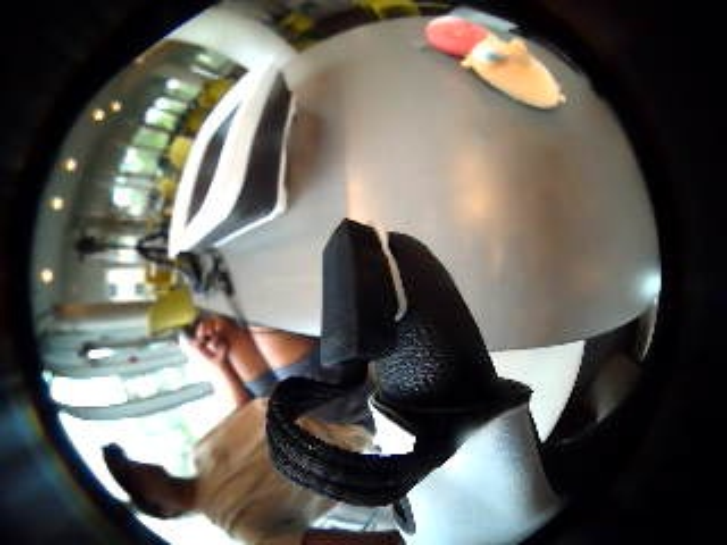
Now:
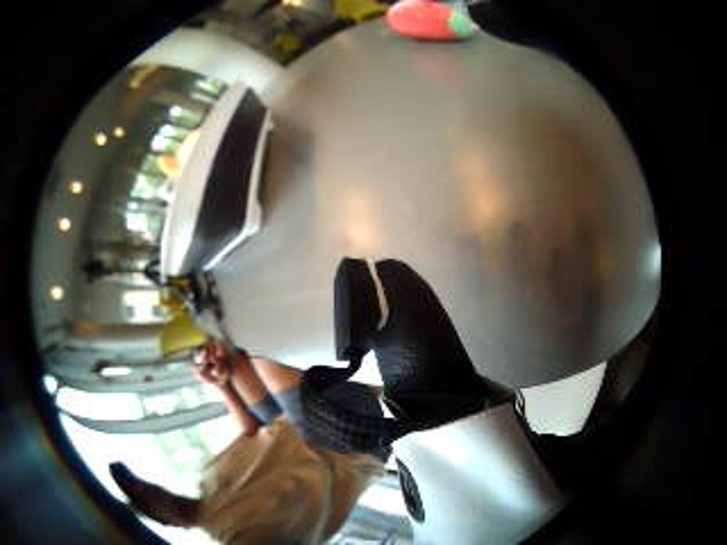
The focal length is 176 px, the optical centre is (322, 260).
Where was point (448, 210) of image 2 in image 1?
[450, 210]
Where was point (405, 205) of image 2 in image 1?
[419, 203]
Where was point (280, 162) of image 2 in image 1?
[303, 146]
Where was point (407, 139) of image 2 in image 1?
[425, 151]
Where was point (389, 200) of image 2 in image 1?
[407, 197]
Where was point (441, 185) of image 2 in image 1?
[447, 192]
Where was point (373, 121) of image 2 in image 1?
[398, 128]
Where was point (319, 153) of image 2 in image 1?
[345, 145]
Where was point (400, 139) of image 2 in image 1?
[420, 150]
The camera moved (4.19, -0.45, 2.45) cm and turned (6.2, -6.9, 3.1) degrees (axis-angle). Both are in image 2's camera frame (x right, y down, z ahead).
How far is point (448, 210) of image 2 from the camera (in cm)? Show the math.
Same point in image 1: (450, 210)
Lens distortion: too large to triangulate
Estimated depth ≈ 8.3 cm
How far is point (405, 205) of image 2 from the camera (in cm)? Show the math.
Same point in image 1: (419, 203)
Lens distortion: too large to triangulate
Estimated depth ≈ 9.9 cm
